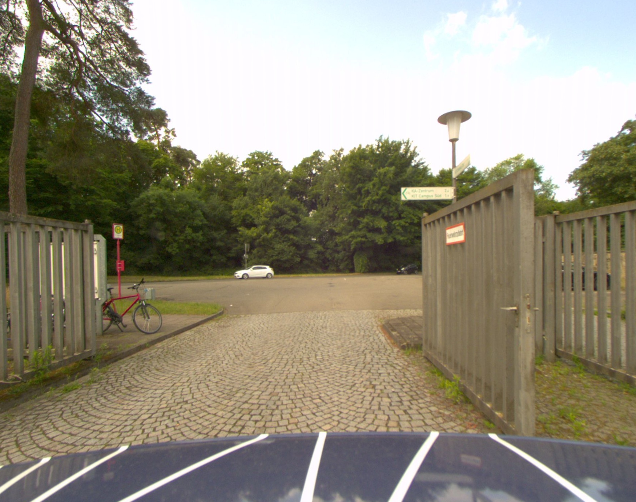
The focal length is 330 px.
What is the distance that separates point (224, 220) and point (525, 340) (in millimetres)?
48699

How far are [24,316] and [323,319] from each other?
23.1 feet

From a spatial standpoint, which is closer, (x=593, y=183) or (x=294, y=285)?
(x=294, y=285)

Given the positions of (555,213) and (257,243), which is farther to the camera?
(555,213)

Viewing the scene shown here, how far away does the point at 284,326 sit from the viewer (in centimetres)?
922

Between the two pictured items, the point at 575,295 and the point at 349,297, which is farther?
the point at 349,297

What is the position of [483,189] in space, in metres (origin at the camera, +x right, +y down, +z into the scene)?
(26.24, -9.69, 52.60)

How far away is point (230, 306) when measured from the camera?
14051 mm

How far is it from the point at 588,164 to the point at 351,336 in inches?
1828

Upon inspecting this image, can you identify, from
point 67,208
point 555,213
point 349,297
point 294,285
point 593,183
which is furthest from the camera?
point 555,213

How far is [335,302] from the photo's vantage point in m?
14.4

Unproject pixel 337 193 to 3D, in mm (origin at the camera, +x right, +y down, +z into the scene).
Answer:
(3163, -9108, 53068)

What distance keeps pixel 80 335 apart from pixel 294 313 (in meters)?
7.00

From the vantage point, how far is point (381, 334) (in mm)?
7551

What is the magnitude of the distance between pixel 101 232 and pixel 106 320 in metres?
42.6

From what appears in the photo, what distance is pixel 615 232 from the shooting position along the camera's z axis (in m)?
3.89

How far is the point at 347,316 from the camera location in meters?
10.7

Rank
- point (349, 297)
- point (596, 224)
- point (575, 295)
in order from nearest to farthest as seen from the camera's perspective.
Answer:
point (596, 224)
point (575, 295)
point (349, 297)

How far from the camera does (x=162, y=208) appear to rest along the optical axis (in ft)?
122

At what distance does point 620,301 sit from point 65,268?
746 centimetres

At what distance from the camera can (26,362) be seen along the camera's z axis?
166 inches

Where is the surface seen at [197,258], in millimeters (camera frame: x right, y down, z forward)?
(-17399, 1085, 47919)

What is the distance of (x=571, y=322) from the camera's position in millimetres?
4618
